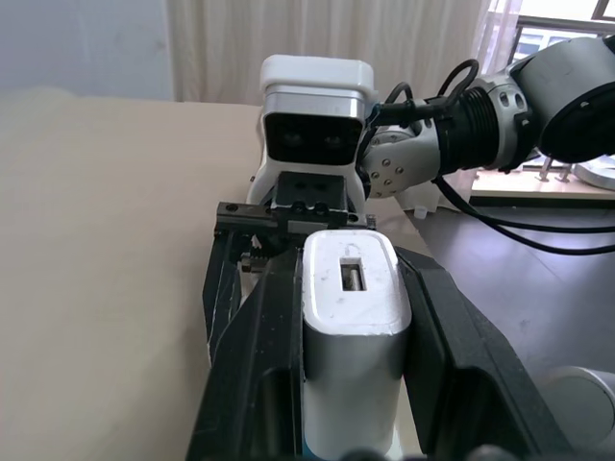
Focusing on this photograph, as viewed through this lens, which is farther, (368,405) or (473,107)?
(473,107)

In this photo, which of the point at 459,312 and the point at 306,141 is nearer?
the point at 459,312

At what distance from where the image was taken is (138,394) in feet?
0.538

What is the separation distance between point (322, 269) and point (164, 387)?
12.0 centimetres

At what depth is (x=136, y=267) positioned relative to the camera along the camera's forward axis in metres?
0.239

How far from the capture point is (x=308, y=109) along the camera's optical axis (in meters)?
0.146

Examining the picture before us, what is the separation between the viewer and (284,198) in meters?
0.178

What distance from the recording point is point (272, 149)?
172 millimetres

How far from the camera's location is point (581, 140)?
0.238 meters

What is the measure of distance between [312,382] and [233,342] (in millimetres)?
26

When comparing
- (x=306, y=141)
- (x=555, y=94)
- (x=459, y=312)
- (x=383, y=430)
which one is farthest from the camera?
(x=555, y=94)

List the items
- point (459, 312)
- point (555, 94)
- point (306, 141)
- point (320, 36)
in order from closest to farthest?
point (459, 312) → point (306, 141) → point (555, 94) → point (320, 36)

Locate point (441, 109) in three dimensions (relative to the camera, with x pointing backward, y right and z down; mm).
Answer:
(-239, 84, -77)

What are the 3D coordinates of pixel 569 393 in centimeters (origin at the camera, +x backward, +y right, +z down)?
(-29.4, 20.4, 12.7)

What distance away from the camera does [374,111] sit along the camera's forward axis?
16.7 centimetres

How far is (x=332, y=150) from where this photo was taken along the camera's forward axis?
169 millimetres

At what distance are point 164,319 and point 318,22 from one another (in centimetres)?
140.4

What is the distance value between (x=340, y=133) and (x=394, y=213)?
0.652 feet

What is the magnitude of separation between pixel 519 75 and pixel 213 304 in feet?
0.805

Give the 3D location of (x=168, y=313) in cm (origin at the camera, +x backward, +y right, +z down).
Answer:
(-20.6, -7.6, 4.5)

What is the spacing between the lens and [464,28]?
1.382 m

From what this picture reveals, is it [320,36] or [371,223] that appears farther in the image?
[320,36]

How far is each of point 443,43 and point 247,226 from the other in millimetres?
1507
